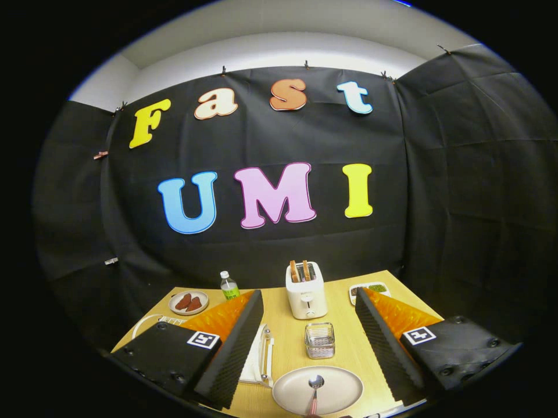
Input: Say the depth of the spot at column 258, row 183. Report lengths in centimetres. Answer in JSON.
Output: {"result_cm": 84.3}
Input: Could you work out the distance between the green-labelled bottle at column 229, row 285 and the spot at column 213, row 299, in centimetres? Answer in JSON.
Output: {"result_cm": 23.3}
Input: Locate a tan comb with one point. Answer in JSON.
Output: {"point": null}
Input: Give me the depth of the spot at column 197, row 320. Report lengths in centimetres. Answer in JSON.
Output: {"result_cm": 8.7}
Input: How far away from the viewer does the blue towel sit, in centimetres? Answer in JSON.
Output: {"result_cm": null}
